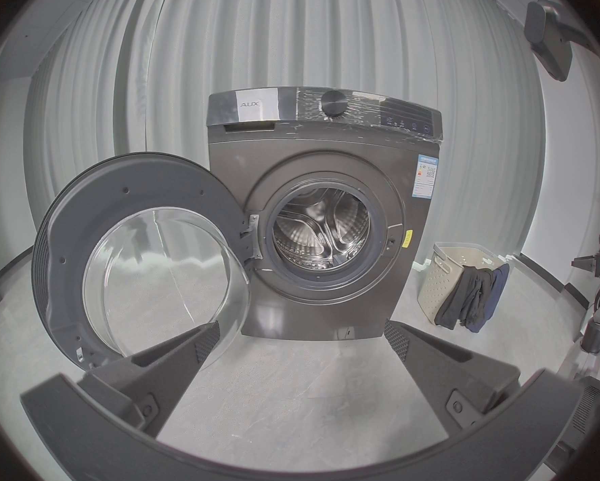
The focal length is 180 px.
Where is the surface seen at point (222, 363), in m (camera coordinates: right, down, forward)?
(-0.288, 0.465, 0.549)

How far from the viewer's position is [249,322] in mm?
617

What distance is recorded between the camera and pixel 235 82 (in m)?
0.671

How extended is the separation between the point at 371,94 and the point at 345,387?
85.7cm

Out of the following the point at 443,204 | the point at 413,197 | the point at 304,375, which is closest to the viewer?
the point at 413,197

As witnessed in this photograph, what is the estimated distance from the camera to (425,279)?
0.791 meters

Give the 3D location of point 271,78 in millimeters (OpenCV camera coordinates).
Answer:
(-139, -805, 674)

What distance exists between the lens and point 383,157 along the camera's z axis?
366 mm

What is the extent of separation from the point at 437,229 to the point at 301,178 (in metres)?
1.129

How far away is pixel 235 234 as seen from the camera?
38.1 centimetres

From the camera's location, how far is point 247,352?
0.608 meters

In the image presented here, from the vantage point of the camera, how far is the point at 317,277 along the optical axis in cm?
55.6

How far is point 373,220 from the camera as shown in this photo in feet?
1.451

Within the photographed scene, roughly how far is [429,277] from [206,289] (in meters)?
1.199

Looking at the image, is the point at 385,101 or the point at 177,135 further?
the point at 177,135

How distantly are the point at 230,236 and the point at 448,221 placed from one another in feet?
4.521

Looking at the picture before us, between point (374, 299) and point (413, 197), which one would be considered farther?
point (374, 299)
